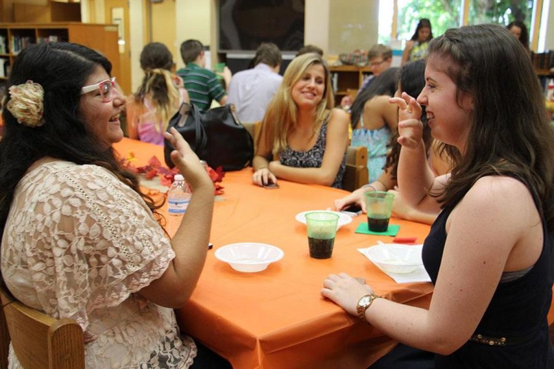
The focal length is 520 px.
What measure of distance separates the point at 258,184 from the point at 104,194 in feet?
5.17

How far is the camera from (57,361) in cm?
100

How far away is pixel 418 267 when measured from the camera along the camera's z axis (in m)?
1.52

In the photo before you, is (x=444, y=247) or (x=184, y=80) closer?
(x=444, y=247)

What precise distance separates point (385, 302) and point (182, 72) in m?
4.53

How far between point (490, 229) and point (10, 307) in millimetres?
1038

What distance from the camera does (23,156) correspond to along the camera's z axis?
4.06ft

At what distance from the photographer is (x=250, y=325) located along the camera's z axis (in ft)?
3.96

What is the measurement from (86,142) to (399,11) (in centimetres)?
838

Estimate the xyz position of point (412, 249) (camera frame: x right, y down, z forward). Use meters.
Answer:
(0.43, 0.21, 1.65)

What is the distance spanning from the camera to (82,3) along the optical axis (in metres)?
12.1

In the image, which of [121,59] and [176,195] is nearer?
[176,195]

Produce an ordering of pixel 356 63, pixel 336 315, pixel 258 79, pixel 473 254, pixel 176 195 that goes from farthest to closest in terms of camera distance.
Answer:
pixel 356 63 → pixel 258 79 → pixel 176 195 → pixel 336 315 → pixel 473 254

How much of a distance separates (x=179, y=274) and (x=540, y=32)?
8896mm

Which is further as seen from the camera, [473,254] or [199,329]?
[199,329]

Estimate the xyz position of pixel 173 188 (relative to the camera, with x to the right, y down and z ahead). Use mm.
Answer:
(-417, 16, 2080)

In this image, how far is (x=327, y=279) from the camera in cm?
138

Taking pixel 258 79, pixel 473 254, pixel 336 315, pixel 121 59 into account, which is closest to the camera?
pixel 473 254

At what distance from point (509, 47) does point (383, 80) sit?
264cm

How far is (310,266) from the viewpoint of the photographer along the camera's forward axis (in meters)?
1.56

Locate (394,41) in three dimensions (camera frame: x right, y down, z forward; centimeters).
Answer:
(181, -220, 796)

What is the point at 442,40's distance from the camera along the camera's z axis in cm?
121

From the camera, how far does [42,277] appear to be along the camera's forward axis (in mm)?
1119
